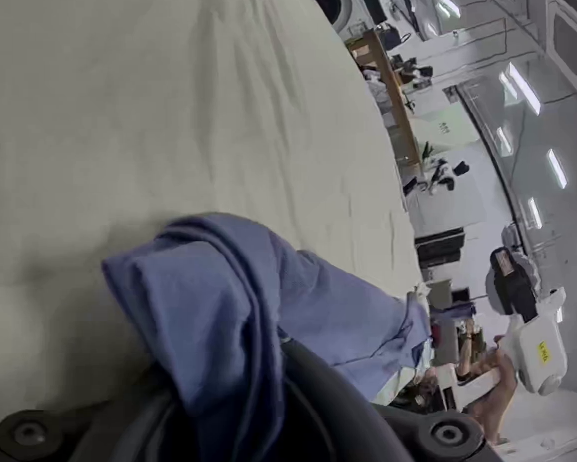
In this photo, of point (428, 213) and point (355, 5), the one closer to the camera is point (355, 5).
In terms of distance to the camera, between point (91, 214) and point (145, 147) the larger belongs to point (145, 147).
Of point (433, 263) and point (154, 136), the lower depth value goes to point (154, 136).
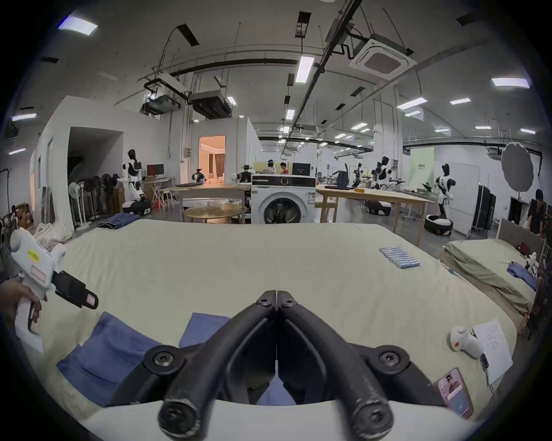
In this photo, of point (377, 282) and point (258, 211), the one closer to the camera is point (377, 282).
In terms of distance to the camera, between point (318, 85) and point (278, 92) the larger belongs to point (278, 92).
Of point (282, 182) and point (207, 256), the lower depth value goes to point (207, 256).
